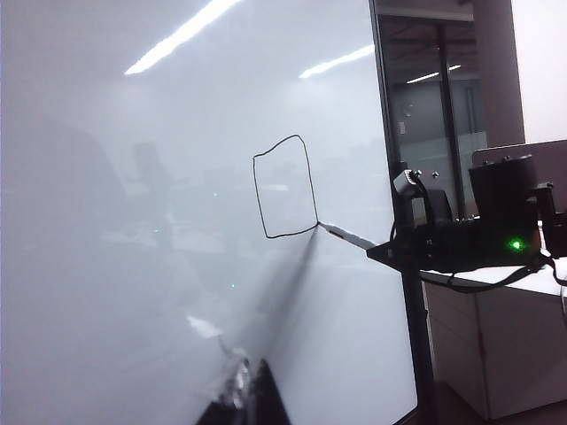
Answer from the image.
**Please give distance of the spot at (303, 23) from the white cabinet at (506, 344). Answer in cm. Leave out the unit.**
151.8

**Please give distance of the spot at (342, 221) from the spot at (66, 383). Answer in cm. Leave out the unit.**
42.5

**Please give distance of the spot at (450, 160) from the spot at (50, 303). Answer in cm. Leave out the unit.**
389.6

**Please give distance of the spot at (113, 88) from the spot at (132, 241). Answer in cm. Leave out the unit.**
16.1

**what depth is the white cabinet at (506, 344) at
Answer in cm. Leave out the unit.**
158.5

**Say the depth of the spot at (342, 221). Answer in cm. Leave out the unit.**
65.2

